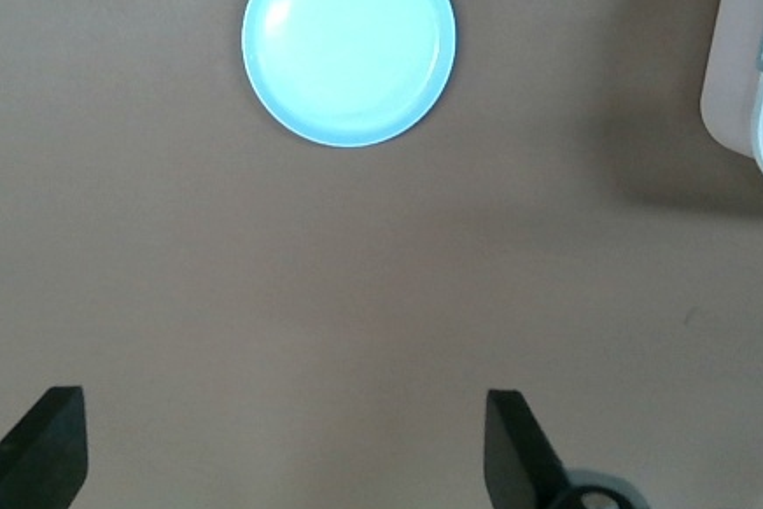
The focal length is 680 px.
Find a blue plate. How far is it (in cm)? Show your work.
Position in the image: (347, 41)
Endpoints: (242, 38), (454, 38)
Apparent size = 454 - 242 = 212 px
True size ≈ 18.5 cm
Distance from the camera = focal length * true size / apparent size = 680 * 18.5 / 212 = 59.3 cm
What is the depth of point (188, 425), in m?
0.68
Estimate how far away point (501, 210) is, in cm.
62.9
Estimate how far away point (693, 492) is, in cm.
67.2
